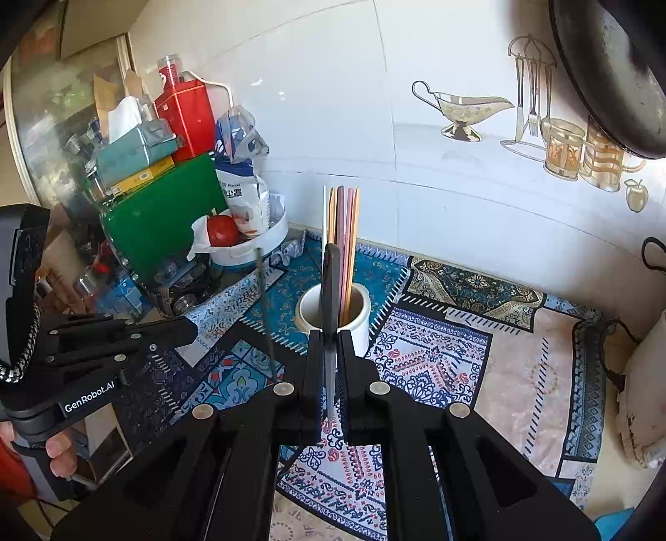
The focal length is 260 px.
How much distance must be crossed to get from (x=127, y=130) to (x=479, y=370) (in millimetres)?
833

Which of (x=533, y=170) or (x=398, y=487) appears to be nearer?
(x=398, y=487)

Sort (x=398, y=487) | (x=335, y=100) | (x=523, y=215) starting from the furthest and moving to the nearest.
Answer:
(x=335, y=100) > (x=523, y=215) > (x=398, y=487)

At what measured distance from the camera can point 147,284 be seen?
451 millimetres

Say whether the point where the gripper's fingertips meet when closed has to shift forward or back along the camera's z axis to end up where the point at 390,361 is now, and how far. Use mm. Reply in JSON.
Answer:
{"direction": "forward", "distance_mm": 216}

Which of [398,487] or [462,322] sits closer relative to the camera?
[398,487]

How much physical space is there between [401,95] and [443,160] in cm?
10.9

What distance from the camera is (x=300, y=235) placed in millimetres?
556

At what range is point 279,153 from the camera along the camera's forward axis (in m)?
0.470

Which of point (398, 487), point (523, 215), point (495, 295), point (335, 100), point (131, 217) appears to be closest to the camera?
point (398, 487)

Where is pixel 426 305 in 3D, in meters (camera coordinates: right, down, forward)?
(0.168, 0.051, 0.406)

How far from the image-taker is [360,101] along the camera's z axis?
315 millimetres

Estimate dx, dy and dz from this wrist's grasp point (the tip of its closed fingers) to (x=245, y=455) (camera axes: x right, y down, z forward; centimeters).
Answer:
(-2.1, 0.8, -8.0)

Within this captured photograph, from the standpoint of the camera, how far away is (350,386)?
0.082 metres

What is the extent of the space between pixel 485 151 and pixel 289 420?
358 mm

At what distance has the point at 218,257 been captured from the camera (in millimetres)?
471

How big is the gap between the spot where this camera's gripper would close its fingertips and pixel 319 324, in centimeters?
22.9

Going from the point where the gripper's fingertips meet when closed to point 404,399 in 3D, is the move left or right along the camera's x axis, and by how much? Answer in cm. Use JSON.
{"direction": "right", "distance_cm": 2.3}

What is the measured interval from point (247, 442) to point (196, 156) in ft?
2.006

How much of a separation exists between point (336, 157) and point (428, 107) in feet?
0.606

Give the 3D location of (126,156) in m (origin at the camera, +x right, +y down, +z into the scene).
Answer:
(-0.445, -0.266, 0.401)

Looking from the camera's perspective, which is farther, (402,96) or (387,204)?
(387,204)

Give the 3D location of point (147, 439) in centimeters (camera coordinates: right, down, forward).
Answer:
(-29.4, 27.1, 28.0)

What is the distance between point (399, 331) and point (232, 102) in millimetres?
550

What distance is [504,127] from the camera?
223mm

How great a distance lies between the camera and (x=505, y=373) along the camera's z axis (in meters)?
0.282

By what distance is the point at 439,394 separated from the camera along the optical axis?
29.0cm
